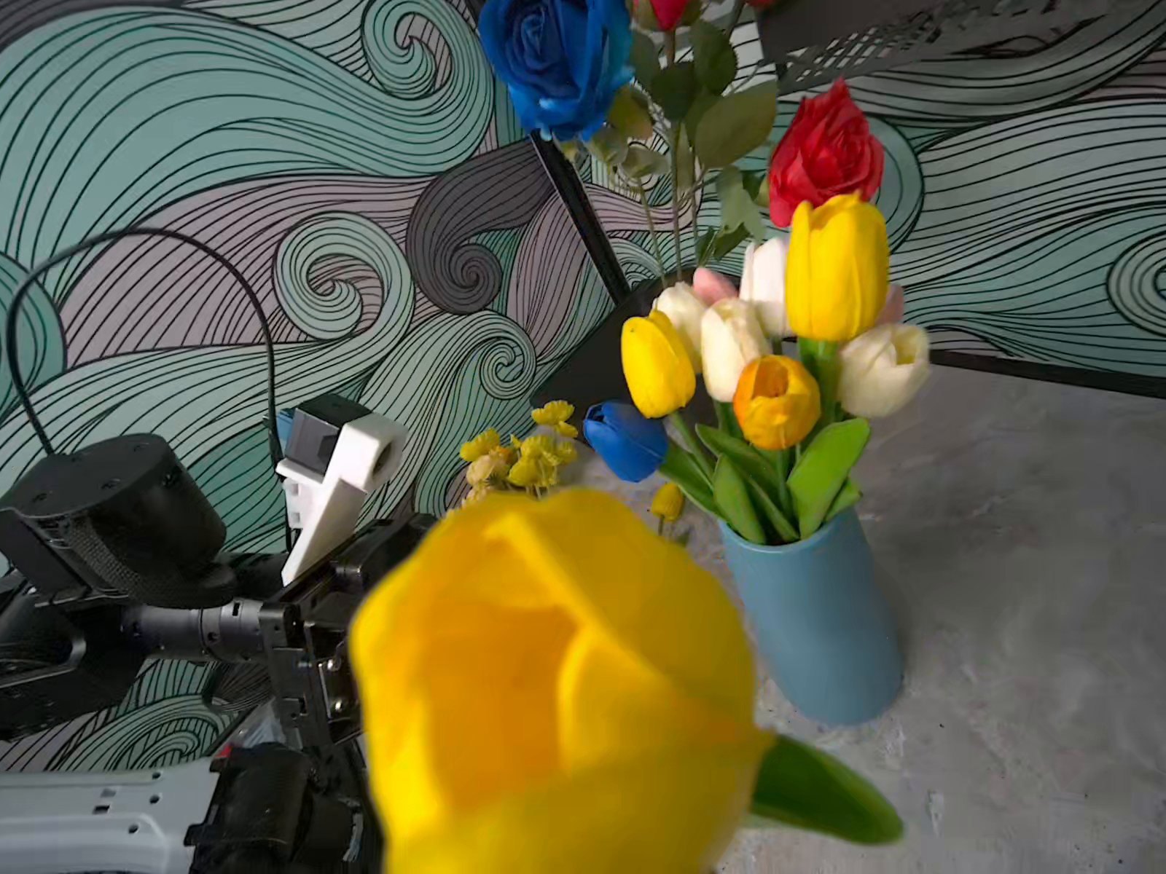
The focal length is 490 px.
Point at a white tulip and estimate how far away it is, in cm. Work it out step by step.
Location: (883, 359)
Opposite edges: (883, 325), (883, 416)
Span in pixels = 416 - 325 = 91 px
Real span ≈ 3.3 cm
Distance from the camera = focal length × real span / span in pixels = 490 × 3.3 / 91 = 17.8 cm
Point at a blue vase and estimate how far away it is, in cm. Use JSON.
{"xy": [815, 605], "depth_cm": 28.7}
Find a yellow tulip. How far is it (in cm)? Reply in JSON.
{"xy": [835, 274], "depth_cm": 16.1}
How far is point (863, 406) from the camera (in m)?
0.197
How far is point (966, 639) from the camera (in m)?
0.383
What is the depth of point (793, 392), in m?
0.183
